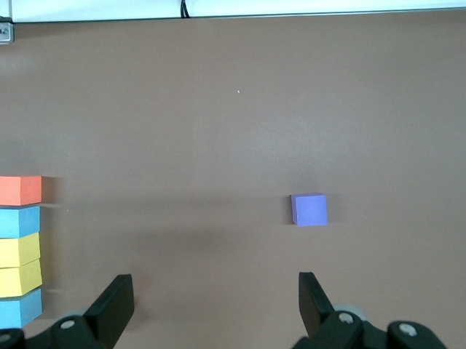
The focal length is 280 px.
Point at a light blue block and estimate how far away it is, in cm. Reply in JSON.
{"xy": [20, 222], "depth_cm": 59.2}
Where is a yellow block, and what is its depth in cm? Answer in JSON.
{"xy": [22, 251], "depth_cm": 59.5}
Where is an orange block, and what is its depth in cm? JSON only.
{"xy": [22, 190], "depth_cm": 58.2}
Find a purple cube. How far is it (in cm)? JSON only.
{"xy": [309, 206], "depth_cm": 55.8}
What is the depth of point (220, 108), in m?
0.615
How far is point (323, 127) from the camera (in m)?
0.607
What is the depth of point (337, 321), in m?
0.102
